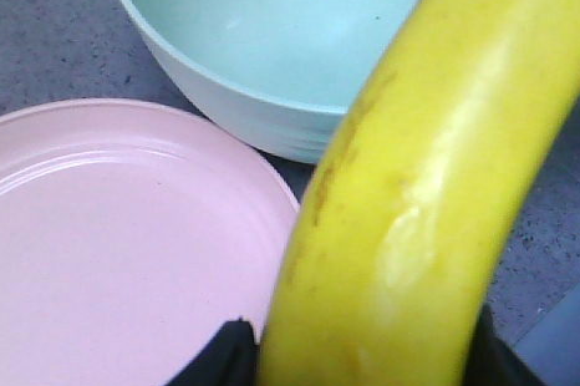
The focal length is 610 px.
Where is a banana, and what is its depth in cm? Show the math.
Location: (432, 252)
Opposite edges: (302, 210), (490, 276)
Size in the image = √((490 - 302)² + (276 - 210)²) = 199 px
Real size ≈ 3.5 cm
Depth = focal length · real size / size in the image = 610 · 3.5 / 199 = 10.7 cm
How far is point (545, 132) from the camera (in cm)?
10.9
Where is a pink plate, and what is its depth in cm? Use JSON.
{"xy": [82, 275], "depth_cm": 28.0}
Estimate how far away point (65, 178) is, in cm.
29.9
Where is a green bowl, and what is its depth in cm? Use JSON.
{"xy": [255, 39], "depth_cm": 34.2}
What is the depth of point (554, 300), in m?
0.304
